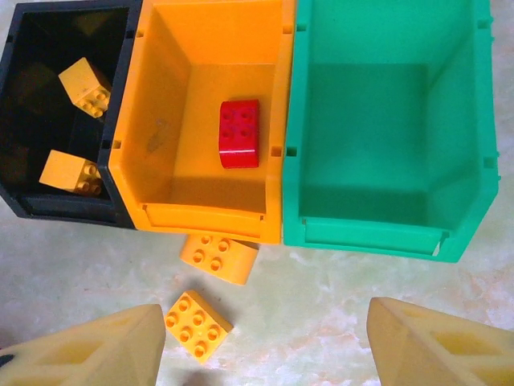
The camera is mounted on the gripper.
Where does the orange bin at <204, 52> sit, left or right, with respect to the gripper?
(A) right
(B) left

B

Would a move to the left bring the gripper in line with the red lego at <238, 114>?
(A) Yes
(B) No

A

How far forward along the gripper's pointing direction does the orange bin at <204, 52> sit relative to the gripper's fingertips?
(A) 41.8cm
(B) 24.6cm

B

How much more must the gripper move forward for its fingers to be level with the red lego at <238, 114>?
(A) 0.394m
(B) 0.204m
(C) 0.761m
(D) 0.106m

B

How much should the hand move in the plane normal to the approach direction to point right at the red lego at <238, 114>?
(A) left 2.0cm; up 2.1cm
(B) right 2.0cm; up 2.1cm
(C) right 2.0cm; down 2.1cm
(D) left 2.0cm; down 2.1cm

A

